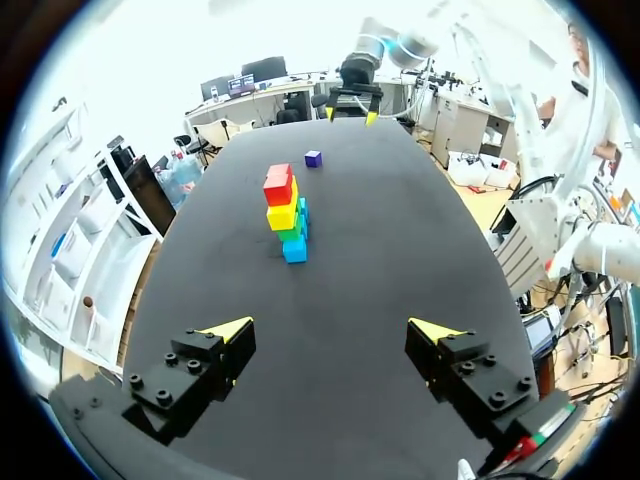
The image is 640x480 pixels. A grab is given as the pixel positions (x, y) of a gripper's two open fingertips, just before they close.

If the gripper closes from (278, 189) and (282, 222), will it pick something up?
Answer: No

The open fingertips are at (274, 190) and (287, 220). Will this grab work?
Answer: No

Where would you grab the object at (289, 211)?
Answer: [[258, 193], [308, 196]]

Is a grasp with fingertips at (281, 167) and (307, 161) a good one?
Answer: No

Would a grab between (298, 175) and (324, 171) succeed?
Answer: No

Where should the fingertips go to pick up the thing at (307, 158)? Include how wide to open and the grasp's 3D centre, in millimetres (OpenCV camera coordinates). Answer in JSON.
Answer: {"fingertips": [[302, 164], [326, 161]], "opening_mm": 61, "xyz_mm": [-40, -206, 501]}

